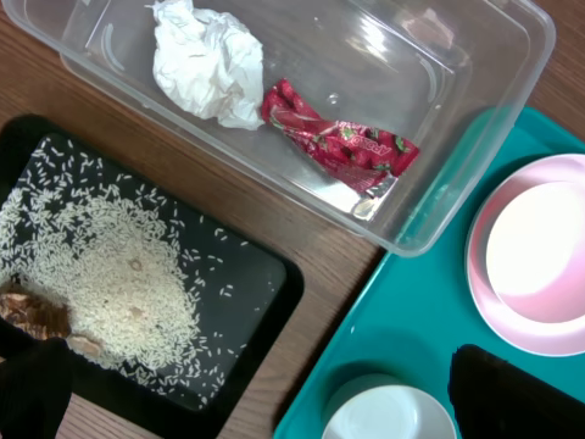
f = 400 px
The spot at (322, 143) sits 0.319 m from the camera.
Along the camera's viewing axis, the spot at (306, 244) is 0.366 m out.
Measured point to point, the spot at (322, 143) and the spot at (87, 338) are 0.267 m apart.
The distance between the lens and the spot at (446, 178) is 0.348 m.
From the viewpoint of this photo, the spot at (87, 338) is 0.340 m away.
The straight-line distance between the spot at (355, 265) and the spot at (446, 178) is 0.110 m.
Between the spot at (449, 315) and the spot at (115, 353), the distance is 0.313 m.
